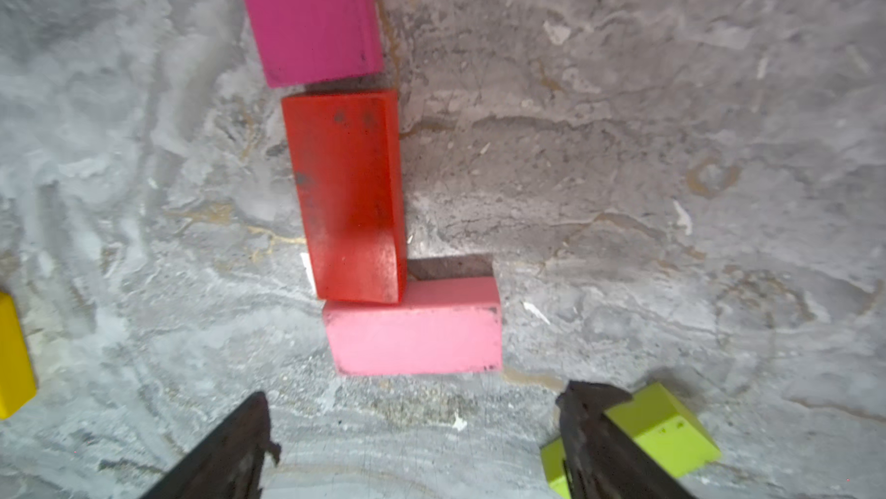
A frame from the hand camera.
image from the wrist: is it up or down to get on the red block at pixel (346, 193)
Up
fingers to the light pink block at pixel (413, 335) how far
0.9 inches
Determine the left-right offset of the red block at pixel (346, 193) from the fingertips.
Left by 0.8 inches
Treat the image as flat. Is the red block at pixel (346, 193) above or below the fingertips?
Above
